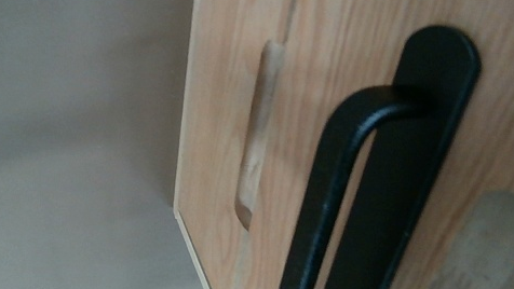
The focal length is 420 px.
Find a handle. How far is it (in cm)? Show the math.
Location: (419, 111)
Edge pixels: (305, 191), (410, 235)
Size in the image = √((410 - 305)² + (235 - 191)²) = 114 px
True size ≈ 3.9 cm
Depth = focal length · true size / size in the image = 420 · 3.9 / 114 = 14.4 cm
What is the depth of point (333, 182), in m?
0.14
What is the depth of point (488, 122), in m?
0.12
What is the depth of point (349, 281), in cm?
17.4
